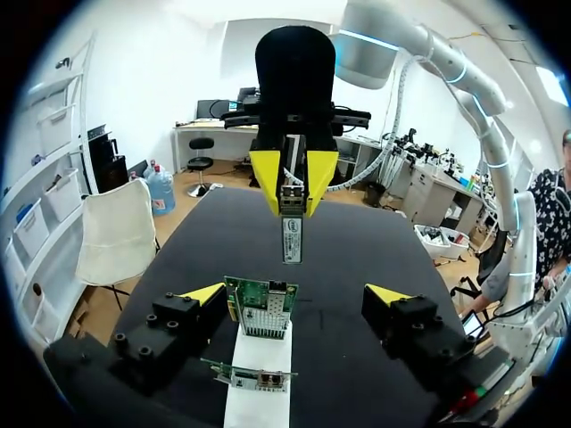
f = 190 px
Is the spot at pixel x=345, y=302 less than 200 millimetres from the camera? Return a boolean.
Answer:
False
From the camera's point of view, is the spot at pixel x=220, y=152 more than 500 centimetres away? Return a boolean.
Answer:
False
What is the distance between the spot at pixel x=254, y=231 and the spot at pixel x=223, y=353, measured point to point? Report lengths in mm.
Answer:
289 millimetres.
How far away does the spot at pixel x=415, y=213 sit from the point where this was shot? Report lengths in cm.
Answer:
167.6 centimetres.
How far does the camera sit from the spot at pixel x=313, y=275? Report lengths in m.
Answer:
0.355 metres.
